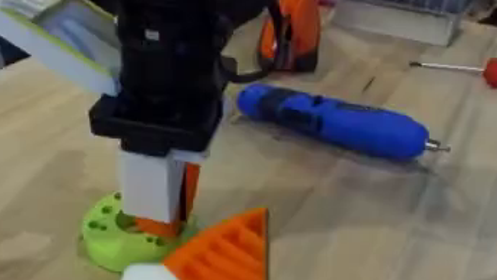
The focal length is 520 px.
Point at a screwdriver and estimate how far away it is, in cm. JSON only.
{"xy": [333, 119], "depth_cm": 52.8}
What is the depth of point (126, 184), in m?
0.33
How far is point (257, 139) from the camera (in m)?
0.56
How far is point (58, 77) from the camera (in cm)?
65.8
